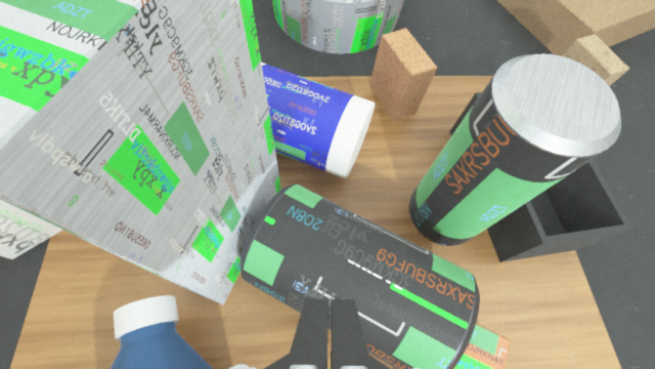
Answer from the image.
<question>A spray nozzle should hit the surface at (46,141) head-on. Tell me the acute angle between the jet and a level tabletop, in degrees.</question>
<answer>0 degrees</answer>
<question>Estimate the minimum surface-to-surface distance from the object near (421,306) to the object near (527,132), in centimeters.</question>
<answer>2 centimetres</answer>
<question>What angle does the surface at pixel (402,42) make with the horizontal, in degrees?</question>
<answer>0 degrees</answer>
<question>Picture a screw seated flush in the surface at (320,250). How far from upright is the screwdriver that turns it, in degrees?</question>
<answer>8 degrees</answer>
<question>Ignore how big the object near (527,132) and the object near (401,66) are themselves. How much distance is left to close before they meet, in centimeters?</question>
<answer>6 centimetres</answer>
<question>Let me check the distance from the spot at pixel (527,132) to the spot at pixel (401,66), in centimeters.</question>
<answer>14 centimetres</answer>
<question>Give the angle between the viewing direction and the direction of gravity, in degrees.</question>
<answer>26 degrees</answer>
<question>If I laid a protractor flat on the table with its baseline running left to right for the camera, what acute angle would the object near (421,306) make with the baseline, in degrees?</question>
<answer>28 degrees</answer>
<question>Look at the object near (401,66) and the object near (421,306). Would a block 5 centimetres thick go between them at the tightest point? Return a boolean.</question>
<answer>true</answer>
